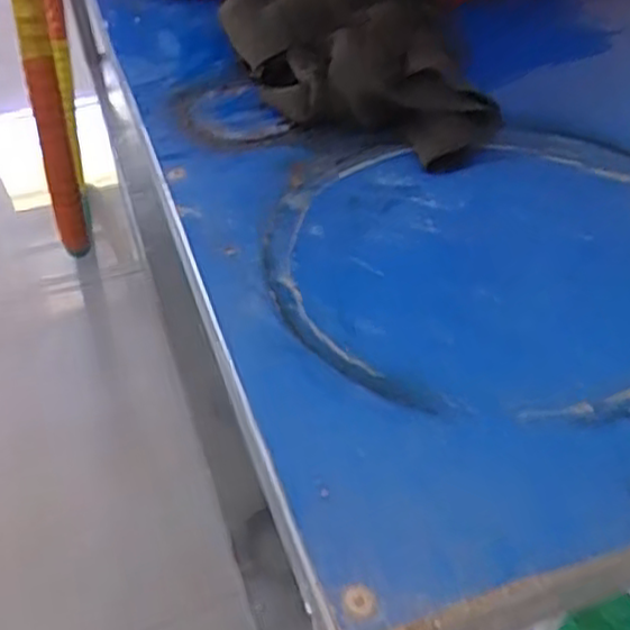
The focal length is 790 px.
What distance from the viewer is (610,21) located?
0.552 m

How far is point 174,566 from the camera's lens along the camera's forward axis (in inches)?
46.72

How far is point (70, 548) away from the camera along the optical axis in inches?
52.92

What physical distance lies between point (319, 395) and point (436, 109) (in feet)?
0.679

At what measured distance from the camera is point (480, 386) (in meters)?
0.303

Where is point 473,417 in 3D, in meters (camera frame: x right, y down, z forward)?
(0.059, 0.038, 0.291)

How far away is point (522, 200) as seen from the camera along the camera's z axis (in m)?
0.392

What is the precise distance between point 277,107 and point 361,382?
0.696ft

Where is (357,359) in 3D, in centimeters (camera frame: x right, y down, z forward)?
(1.7, 1.8, 31.5)

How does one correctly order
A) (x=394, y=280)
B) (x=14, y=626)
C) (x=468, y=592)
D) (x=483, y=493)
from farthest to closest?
(x=14, y=626) > (x=394, y=280) > (x=483, y=493) > (x=468, y=592)

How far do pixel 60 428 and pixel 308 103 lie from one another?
1.224 m

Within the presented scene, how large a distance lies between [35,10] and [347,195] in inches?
40.79

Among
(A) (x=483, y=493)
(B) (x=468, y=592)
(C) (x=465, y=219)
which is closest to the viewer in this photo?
(B) (x=468, y=592)

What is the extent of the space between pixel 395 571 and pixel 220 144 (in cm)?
27.8

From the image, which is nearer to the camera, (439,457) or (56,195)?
(439,457)

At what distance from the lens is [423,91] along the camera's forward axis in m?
0.433

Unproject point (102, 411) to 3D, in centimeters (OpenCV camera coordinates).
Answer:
(-39.4, 18.0, 148.2)

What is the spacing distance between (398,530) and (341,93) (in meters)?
0.266

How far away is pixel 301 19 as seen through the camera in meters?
0.492

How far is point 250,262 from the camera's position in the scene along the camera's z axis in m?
0.363

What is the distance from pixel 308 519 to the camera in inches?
10.36

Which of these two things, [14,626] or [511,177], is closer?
[511,177]
